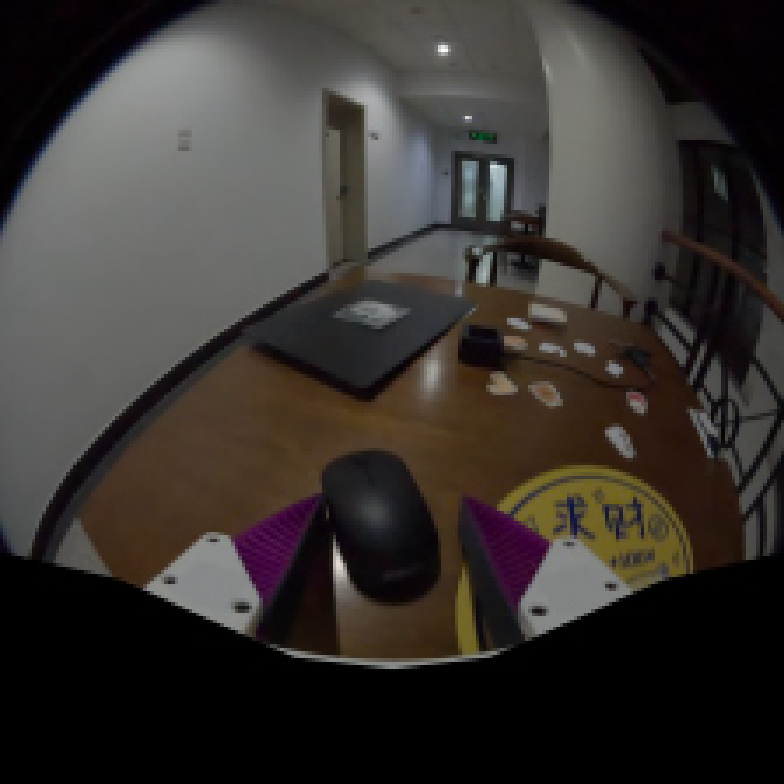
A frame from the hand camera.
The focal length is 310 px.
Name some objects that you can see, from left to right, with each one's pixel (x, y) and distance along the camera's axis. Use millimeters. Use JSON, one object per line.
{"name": "black laptop", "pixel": [358, 337], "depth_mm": 383}
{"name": "black computer mouse", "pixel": [383, 530], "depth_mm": 141}
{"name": "small paper sticker", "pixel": [498, 383], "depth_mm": 328}
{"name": "small paper sticker", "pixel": [516, 344], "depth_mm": 397}
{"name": "white small box", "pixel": [537, 313], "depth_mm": 459}
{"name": "small paper sticker", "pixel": [544, 390], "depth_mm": 316}
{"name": "wooden chair", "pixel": [554, 250], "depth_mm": 1035}
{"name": "small paper sticker", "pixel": [617, 435], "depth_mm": 254}
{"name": "small paper sticker", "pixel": [635, 400], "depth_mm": 300}

